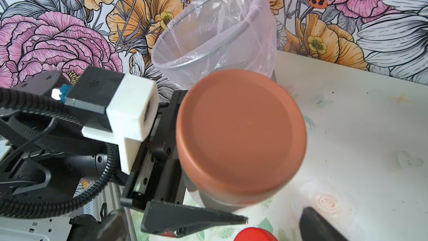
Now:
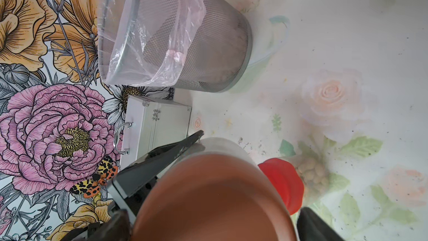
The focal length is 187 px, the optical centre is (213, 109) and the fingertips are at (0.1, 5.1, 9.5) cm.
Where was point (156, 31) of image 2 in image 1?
[232, 64]
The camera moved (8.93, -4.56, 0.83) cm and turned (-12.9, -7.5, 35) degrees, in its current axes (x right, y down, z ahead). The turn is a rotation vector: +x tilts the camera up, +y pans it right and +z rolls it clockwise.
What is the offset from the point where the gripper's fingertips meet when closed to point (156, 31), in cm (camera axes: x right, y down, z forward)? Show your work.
Same point in image 1: (232, 64)
Lens distortion: small
Without the rotation = (232, 64) rotated by (12.9, 7.5, -35) degrees = (213, 7)
Shift in x = 213 - 156 = 57 px
Pixels from centre = 213 - 213 = 0 px
Depth = (focal length * move right - pixels from centre * move ahead) / shift = (187 * 8.93 - 0 * 0.83) / 57 = (1669.91 - 0) / 57 = 1669.91 / 57 = 29.3 cm
Right of the camera ~ -9.0 cm
Down from the camera ~ -11.4 cm
Offset = (right, down, depth) - fingertips = (-9.0, -11.4, 29.3) - (0.1, 5.1, 9.5) = (-9.1, -16.5, 19.8) cm
Between the fingers? no
